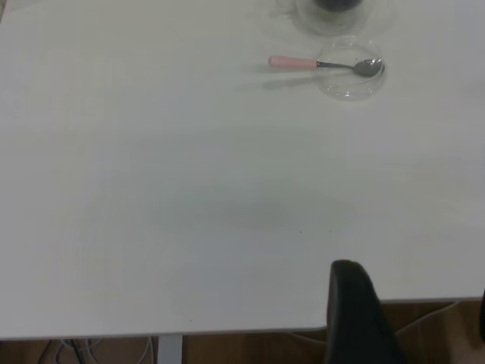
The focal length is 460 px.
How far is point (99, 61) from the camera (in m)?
0.591
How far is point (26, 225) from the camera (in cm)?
49.6
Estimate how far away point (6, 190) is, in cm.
51.4
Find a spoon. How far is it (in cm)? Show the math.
Position in the image: (369, 67)
Edge pixels: (269, 64), (380, 68)
Size in the image = sqrt((380 - 269)**2 + (68 - 64)**2) = 111 px
True size ~ 14.2 cm
Distance from the camera = focal length * true size / size in the image = 460 * 14.2 / 111 = 58.8 cm
